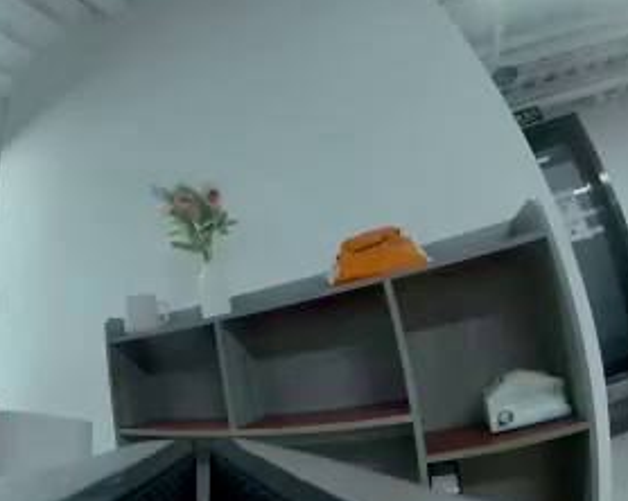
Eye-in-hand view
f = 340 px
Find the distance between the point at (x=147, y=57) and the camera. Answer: The depth is 1055 mm.
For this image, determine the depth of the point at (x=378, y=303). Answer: 669 mm or so.
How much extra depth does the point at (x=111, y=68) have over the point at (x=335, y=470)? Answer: 1032 mm.
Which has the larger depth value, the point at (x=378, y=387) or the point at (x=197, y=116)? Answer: Looks like the point at (x=197, y=116).
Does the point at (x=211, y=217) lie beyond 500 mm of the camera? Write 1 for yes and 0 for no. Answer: 1
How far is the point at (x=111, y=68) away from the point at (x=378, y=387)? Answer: Looks like 1427 mm.
